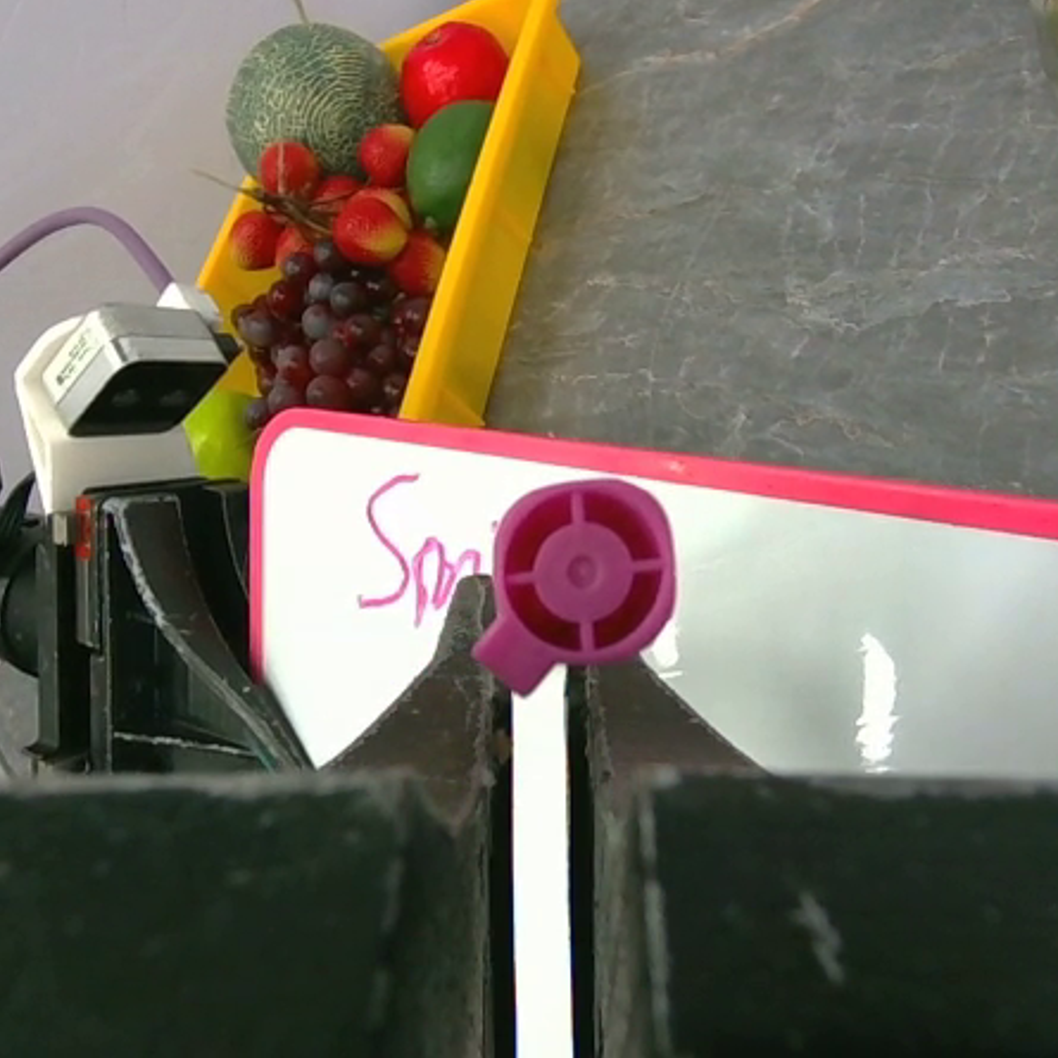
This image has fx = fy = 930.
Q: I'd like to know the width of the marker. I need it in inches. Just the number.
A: 0.8
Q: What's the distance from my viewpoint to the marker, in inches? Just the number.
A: 3.8
